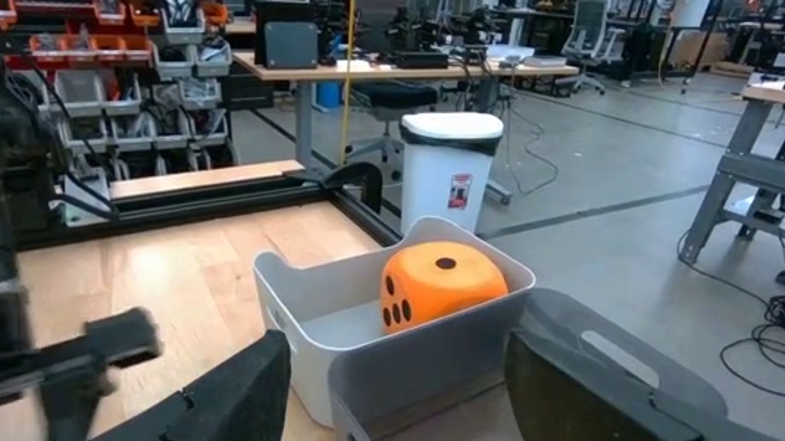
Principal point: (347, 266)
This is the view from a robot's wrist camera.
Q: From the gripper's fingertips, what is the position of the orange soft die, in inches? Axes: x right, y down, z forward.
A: (2.3, -0.4, 9.7)
